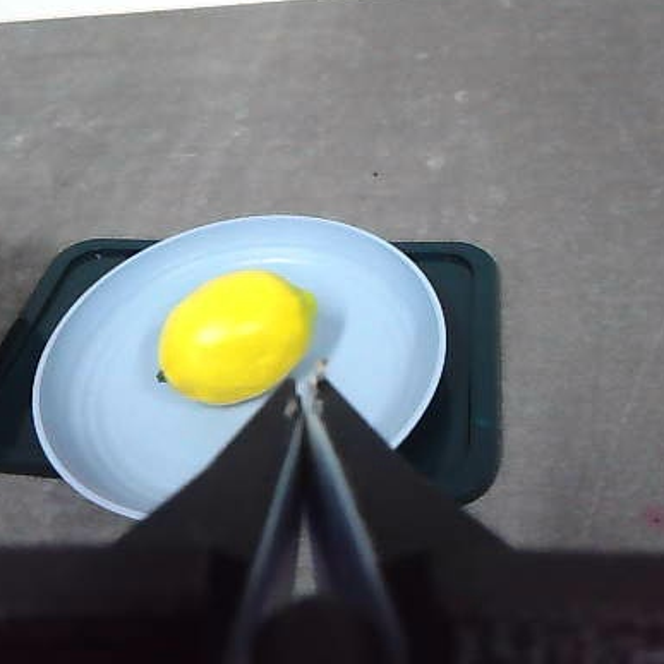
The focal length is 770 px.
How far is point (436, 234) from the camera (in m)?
0.460
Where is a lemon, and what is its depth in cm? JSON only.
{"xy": [239, 333], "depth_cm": 34.5}
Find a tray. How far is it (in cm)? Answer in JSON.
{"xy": [452, 445], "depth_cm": 34.5}
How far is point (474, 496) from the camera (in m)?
0.328
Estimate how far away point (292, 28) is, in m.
0.700
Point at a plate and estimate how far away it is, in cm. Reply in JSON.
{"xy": [120, 433], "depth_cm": 36.7}
